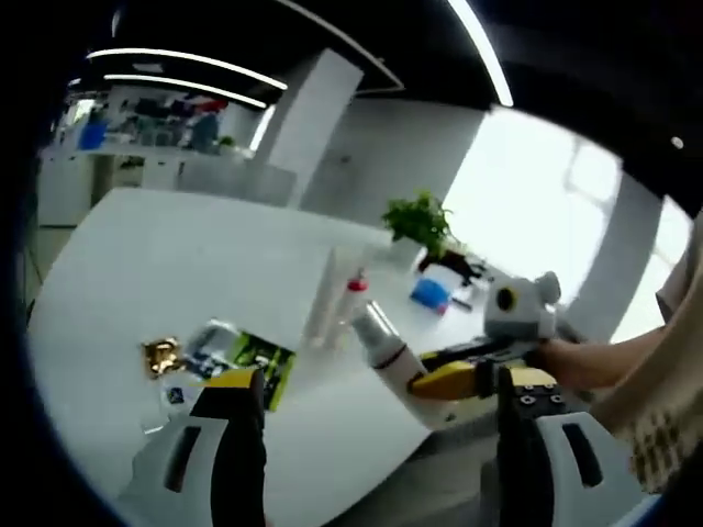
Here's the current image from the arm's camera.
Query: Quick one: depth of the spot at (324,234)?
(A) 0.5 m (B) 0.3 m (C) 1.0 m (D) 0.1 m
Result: C
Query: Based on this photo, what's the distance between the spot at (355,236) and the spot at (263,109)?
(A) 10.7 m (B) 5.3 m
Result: B
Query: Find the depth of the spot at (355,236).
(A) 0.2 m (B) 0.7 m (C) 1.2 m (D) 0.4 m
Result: C
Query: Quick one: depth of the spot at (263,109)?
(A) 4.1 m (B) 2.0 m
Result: A
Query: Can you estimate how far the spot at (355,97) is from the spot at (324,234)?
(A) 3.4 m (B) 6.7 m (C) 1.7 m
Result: A
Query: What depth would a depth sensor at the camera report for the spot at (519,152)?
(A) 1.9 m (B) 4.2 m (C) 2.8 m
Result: A
